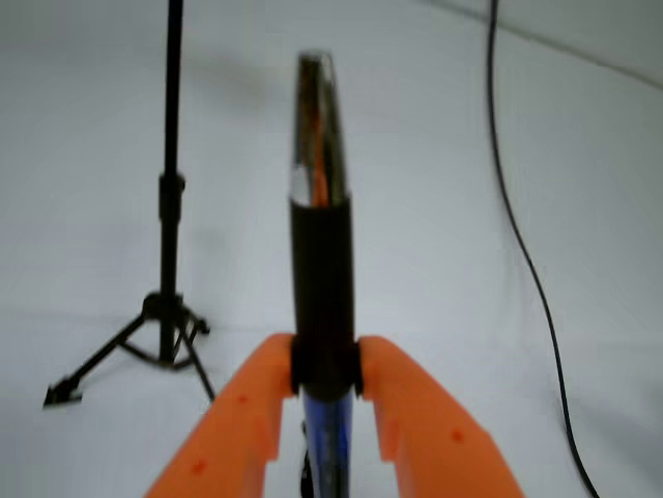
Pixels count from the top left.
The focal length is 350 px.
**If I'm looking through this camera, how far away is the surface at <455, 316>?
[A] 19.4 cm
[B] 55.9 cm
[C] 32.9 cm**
[B] 55.9 cm

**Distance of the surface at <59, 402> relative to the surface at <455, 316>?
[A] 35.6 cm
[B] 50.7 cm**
[B] 50.7 cm

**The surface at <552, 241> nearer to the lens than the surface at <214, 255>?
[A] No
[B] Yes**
[A] No

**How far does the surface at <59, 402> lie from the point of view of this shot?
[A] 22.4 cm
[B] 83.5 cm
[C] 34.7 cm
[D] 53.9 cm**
[C] 34.7 cm

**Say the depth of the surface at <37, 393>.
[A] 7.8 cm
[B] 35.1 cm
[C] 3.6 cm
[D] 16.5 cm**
[B] 35.1 cm

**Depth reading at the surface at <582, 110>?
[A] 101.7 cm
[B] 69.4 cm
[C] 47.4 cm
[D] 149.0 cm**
[C] 47.4 cm

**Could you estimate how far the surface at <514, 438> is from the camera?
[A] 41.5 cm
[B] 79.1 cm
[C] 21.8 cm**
[A] 41.5 cm

